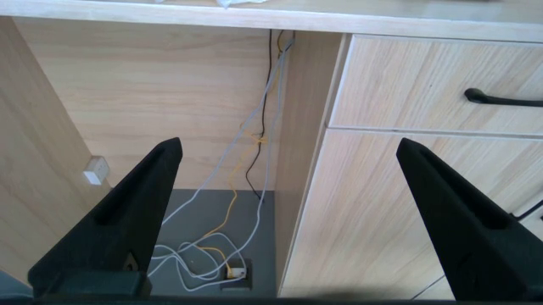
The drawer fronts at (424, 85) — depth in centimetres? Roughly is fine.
32cm, roughly.
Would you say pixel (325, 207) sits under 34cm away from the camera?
no
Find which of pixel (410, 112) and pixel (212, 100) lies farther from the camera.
That would be pixel (212, 100).
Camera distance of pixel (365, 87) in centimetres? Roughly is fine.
32cm, roughly.
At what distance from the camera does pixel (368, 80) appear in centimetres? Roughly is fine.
Looks like 32cm.
